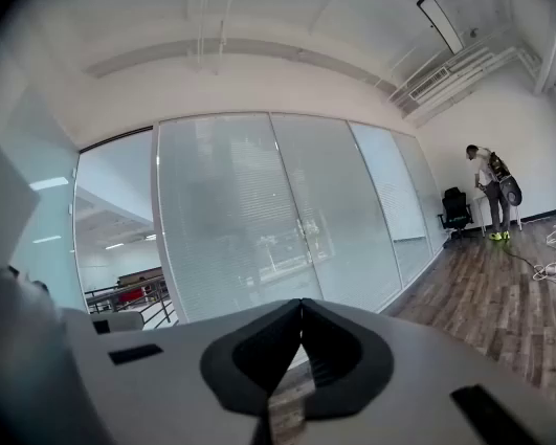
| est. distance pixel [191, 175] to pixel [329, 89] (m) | 2.5 |
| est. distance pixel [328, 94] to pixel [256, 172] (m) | 1.9 |
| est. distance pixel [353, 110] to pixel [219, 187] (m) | 2.5 |
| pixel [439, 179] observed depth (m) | 2.6 |
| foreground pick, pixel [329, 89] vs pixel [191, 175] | pixel [191, 175] |
